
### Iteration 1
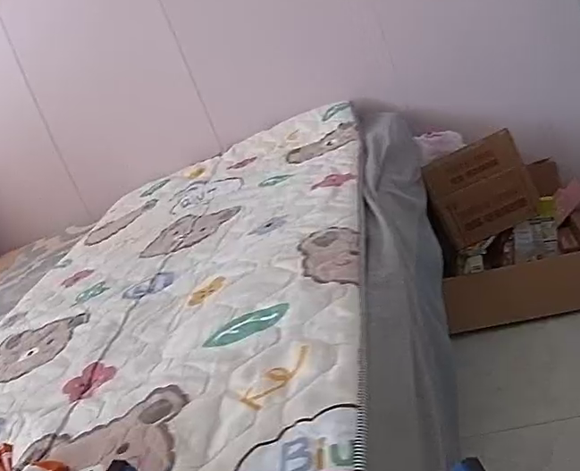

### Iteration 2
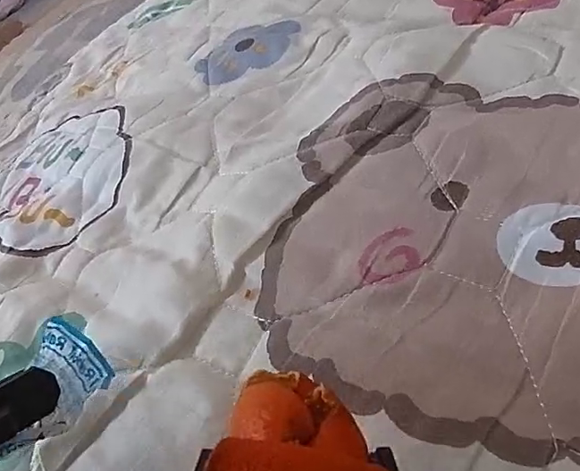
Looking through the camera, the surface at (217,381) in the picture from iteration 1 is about 21.3 inches away.
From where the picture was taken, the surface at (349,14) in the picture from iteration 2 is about 14.5 inches away.

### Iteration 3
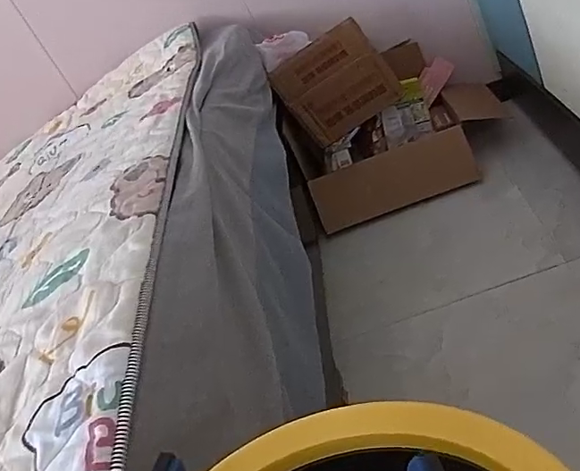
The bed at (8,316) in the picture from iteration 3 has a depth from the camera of 23.4 inches.
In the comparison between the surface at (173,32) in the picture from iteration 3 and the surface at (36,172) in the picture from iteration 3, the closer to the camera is the surface at (36,172) in the picture from iteration 3.
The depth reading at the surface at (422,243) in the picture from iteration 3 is 50.1 inches.
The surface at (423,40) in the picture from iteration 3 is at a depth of 61.0 inches.
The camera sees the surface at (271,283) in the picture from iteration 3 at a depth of 29.1 inches.
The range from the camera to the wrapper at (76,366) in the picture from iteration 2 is 7.4 inches.
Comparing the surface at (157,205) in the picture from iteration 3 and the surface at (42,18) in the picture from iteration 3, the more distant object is the surface at (42,18) in the picture from iteration 3.
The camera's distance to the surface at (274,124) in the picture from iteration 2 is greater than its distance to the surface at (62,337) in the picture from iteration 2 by 4.2 inches.
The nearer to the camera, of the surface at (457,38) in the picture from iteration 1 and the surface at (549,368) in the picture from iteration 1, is the surface at (549,368) in the picture from iteration 1.
